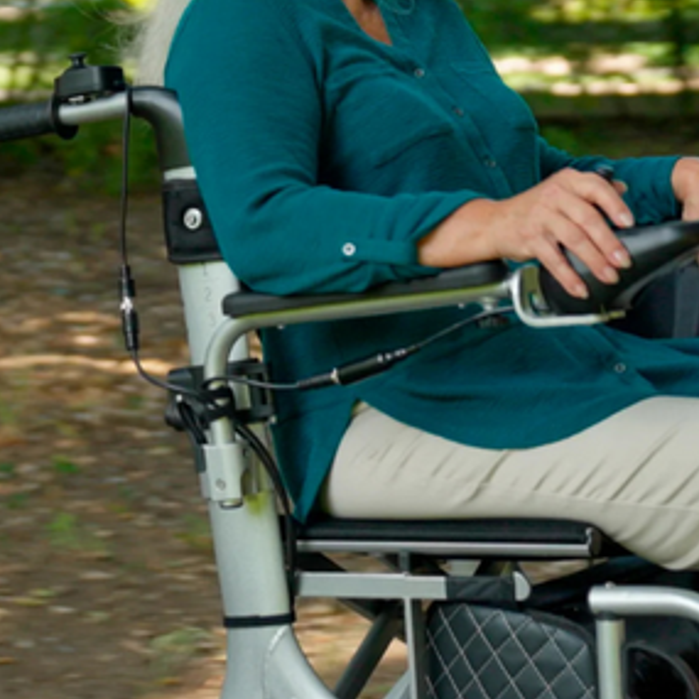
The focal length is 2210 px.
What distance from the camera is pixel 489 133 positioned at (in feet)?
10.1

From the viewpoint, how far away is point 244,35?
9.12 feet

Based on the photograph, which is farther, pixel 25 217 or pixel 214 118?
pixel 25 217

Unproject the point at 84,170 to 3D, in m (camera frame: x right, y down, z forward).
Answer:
(-1.24, -0.84, 10.50)

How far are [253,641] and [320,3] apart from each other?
2.75 feet

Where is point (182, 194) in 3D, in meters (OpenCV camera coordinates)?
(-0.21, -0.20, 2.83)

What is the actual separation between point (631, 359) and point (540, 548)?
0.38m

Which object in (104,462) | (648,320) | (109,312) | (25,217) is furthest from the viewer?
(25,217)

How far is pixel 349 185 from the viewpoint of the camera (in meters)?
2.85

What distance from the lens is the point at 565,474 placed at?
2606 mm

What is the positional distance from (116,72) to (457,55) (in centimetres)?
51

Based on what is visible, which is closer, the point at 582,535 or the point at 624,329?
the point at 582,535

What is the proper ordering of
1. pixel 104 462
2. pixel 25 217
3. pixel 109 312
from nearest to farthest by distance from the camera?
pixel 104 462
pixel 109 312
pixel 25 217

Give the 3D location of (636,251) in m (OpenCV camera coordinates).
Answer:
(0.31, -0.11, 2.39)

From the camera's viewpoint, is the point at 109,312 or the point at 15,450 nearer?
the point at 15,450

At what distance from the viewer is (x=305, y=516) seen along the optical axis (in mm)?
2793

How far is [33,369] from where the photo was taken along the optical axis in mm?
6913

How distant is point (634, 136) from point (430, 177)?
354 inches

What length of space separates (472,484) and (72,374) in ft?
14.2

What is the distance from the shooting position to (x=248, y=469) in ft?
9.09

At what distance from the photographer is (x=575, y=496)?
2.60 metres

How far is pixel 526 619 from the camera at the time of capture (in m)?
2.61

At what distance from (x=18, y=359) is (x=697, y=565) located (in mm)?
4683
